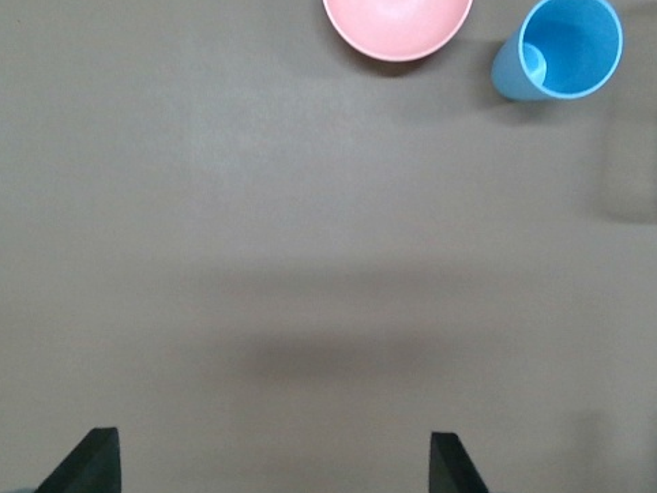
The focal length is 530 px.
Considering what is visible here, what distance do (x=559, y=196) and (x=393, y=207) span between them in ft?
0.558

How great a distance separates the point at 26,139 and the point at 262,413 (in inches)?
14.60

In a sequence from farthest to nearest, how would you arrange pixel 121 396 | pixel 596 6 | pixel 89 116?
pixel 121 396
pixel 89 116
pixel 596 6

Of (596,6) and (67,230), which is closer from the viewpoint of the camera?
(596,6)

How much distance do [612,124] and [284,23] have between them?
343 millimetres

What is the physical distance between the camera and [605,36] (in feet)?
1.427

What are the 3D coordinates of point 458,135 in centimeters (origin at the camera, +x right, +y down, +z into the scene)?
(13.0, -11.1, 53.1)

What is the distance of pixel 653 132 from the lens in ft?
1.763

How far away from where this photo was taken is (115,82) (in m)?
0.515

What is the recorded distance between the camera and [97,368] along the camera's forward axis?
55.0 cm

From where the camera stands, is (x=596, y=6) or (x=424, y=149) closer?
(x=596, y=6)

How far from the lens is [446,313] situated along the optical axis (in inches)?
21.77

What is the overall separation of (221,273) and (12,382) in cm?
25.6

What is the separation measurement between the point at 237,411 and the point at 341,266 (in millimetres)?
192

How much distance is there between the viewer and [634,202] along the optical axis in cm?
54.5

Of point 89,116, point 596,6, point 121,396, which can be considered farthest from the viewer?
point 121,396

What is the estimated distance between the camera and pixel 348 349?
554mm

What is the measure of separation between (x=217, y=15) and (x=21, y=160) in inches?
9.62

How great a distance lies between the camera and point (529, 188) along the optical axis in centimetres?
54.0

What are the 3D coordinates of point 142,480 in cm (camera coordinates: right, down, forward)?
(-20.4, 25.6, 56.7)

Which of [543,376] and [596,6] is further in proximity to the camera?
[543,376]

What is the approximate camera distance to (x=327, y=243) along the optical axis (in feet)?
1.772

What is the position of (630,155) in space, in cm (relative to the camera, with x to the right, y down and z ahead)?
(30.5, -9.2, 53.9)
